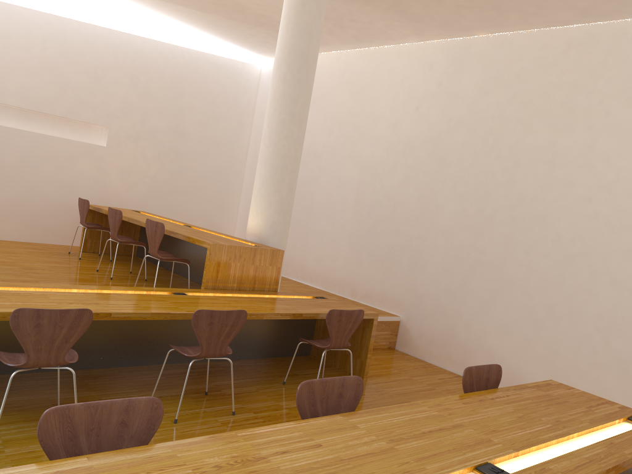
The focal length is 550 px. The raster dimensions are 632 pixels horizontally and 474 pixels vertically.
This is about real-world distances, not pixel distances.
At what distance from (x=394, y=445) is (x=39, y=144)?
644cm

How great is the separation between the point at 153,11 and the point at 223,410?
18.6ft

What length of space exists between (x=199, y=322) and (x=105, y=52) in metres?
5.32

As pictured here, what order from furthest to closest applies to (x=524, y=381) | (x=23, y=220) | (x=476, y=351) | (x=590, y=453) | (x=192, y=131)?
1. (x=192, y=131)
2. (x=23, y=220)
3. (x=476, y=351)
4. (x=524, y=381)
5. (x=590, y=453)

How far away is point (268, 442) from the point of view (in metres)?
1.84

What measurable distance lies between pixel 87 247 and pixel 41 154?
4.27ft

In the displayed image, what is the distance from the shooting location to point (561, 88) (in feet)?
16.4

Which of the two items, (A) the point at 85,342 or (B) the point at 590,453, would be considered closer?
(B) the point at 590,453

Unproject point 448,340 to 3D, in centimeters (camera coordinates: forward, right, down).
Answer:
(564, 136, 107)

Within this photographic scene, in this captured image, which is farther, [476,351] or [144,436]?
[476,351]

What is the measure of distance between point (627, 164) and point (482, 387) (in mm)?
2602

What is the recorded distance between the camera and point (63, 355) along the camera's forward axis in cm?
282

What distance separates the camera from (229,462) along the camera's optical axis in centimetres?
166

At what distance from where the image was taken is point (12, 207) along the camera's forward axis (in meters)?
6.77

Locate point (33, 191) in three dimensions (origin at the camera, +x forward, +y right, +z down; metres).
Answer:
(6.90, -3.56, -0.58)

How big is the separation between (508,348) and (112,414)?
422 centimetres

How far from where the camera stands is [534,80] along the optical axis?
5.19m

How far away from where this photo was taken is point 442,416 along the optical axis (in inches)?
94.0

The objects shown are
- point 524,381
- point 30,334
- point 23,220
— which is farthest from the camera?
point 23,220

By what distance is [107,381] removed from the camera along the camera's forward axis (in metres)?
3.74

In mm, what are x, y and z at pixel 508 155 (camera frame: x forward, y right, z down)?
(5322, 1876, -795)

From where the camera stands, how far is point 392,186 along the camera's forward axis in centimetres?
641

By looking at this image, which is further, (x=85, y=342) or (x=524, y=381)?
(x=524, y=381)
